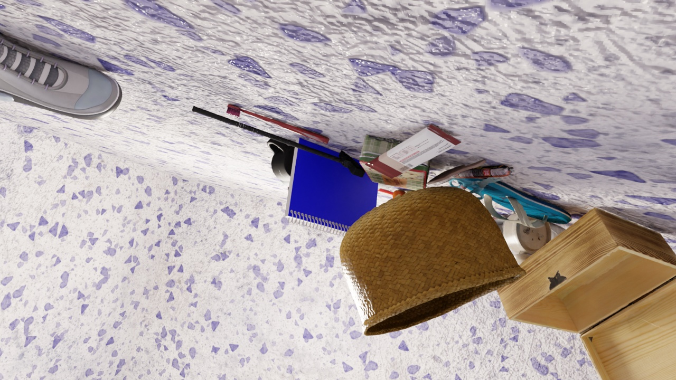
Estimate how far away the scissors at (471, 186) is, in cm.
86.4
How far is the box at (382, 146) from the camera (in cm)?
87.3
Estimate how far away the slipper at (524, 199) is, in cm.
96.9
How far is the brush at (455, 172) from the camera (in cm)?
81.3
